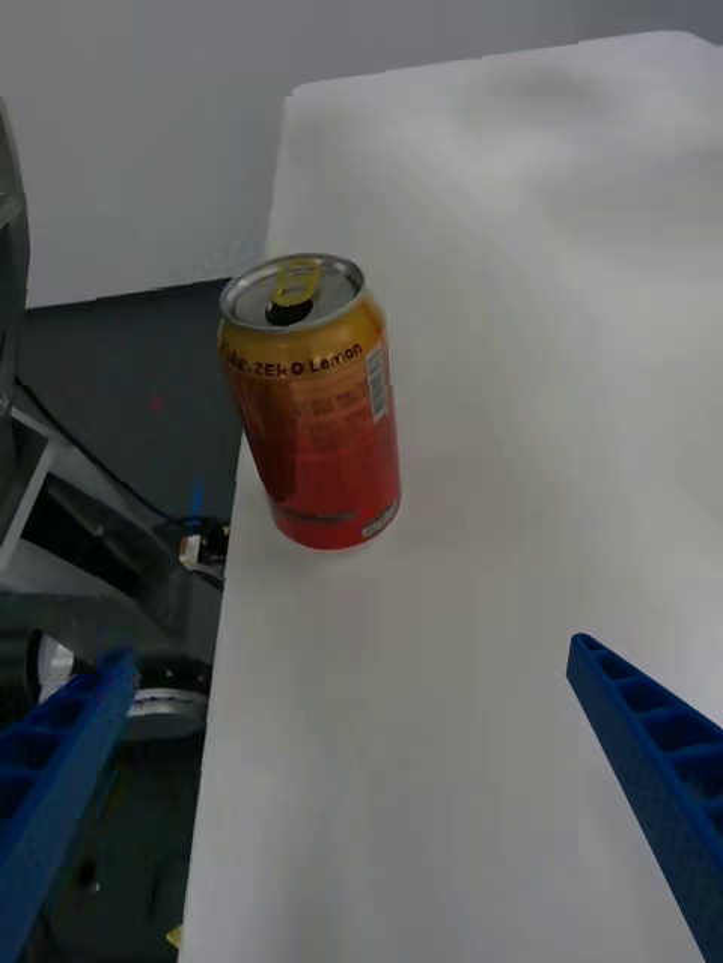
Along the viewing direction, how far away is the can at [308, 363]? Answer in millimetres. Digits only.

203

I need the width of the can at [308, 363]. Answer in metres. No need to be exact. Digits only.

0.06

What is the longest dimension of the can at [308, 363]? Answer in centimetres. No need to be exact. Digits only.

13

